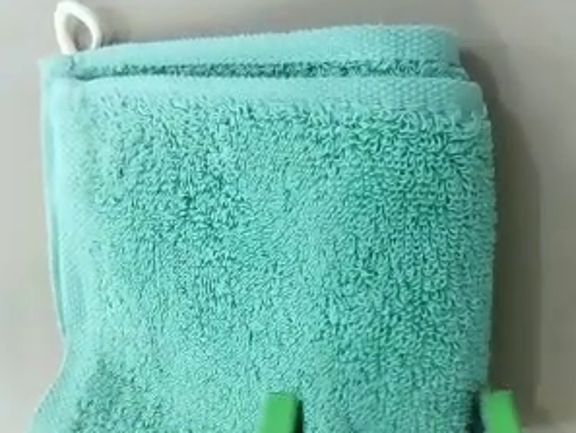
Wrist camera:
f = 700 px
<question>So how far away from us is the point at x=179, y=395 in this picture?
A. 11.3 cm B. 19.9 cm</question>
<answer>B</answer>
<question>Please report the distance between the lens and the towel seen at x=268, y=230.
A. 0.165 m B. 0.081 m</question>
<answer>A</answer>
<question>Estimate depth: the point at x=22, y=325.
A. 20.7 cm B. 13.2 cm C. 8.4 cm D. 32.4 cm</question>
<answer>D</answer>
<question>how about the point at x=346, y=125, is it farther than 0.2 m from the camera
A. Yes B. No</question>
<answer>B</answer>
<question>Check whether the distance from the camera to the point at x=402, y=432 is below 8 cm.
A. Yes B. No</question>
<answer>B</answer>
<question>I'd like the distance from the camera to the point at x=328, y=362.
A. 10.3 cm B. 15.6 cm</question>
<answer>B</answer>
